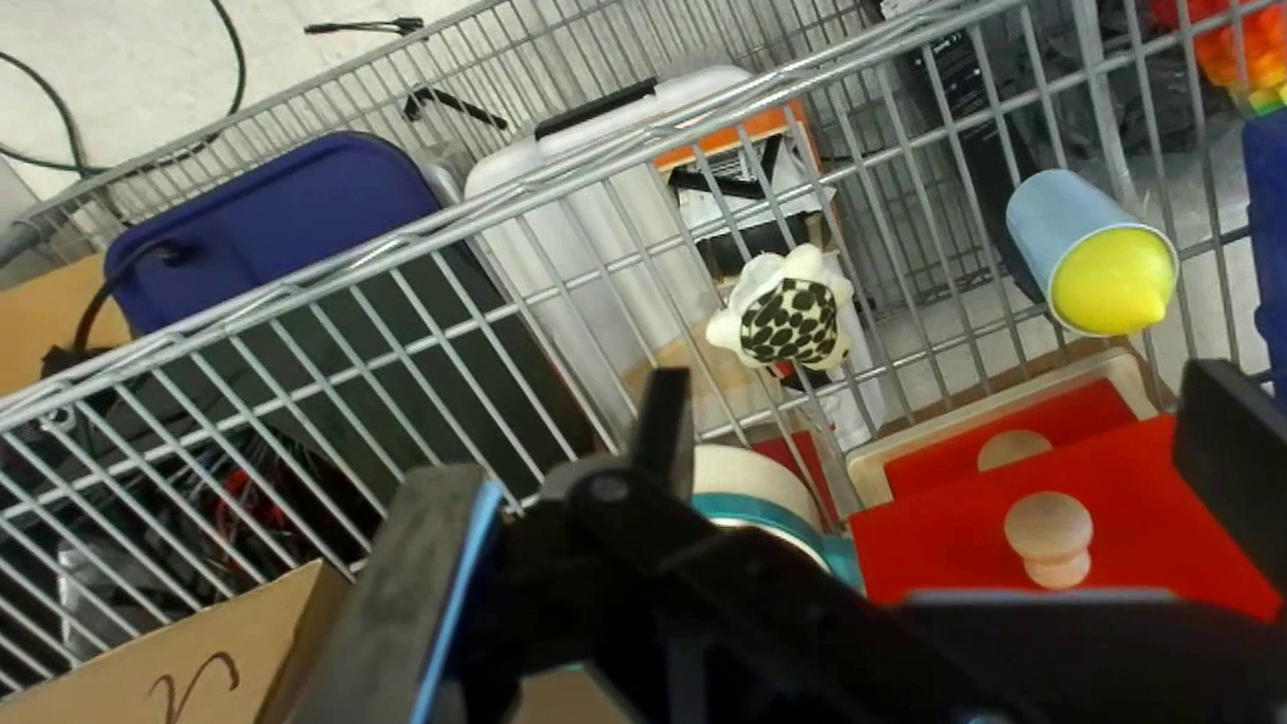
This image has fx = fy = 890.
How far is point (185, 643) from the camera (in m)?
0.44
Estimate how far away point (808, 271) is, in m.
0.37
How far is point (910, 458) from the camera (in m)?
0.44
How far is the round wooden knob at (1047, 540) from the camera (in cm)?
24.7
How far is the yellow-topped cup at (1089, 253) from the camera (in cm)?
32.6
